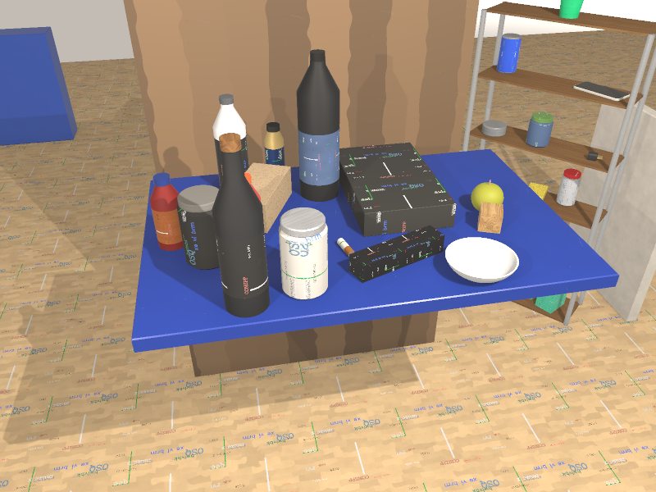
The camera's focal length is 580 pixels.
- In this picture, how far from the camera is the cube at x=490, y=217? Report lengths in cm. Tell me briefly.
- It's 114 centimeters away.
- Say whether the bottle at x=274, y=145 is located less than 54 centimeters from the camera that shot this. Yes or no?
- No
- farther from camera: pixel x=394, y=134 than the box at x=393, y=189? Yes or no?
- Yes
